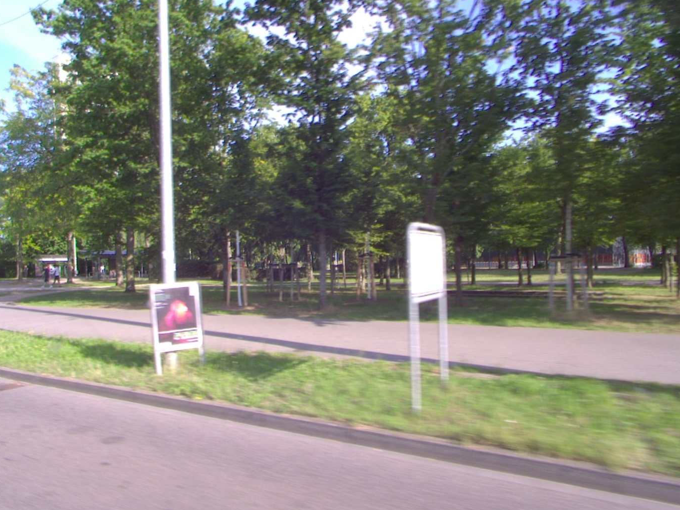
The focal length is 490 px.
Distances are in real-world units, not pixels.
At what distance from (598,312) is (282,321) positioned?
755 centimetres

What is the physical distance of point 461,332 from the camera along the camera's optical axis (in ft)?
29.3

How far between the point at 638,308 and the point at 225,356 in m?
11.6

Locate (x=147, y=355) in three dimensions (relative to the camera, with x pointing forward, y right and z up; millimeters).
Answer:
(7467, -3038, -1514)

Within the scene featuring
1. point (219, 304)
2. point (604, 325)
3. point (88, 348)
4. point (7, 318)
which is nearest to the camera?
point (88, 348)

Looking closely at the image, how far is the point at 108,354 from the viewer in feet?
25.0

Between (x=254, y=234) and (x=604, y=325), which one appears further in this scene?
(x=254, y=234)

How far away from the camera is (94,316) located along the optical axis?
42.2 feet

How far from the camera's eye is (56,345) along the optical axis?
8.44 meters

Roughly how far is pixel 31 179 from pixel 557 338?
24112mm

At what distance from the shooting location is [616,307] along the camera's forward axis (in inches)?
528

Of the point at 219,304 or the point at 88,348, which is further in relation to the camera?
the point at 219,304

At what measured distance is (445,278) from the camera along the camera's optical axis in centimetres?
551

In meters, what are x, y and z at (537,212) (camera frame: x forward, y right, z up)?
(24.87, 9.55, 1.96)

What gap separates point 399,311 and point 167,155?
7.85 meters

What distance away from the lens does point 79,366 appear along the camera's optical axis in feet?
22.9

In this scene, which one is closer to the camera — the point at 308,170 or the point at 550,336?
the point at 550,336

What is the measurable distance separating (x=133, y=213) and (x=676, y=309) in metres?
16.6

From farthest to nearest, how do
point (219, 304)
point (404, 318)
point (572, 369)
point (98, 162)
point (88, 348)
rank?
point (219, 304)
point (98, 162)
point (404, 318)
point (88, 348)
point (572, 369)

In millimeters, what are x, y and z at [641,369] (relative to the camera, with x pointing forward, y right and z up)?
(6200, 3634, -1337)

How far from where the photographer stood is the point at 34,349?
8333 millimetres

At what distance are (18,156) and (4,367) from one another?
50.4 ft

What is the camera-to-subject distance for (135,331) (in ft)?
32.6
